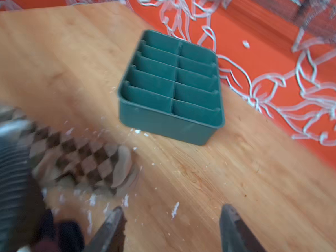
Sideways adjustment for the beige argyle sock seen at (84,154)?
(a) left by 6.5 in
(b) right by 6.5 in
(a) left by 6.5 in
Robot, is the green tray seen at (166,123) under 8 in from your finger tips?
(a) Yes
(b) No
(b) No
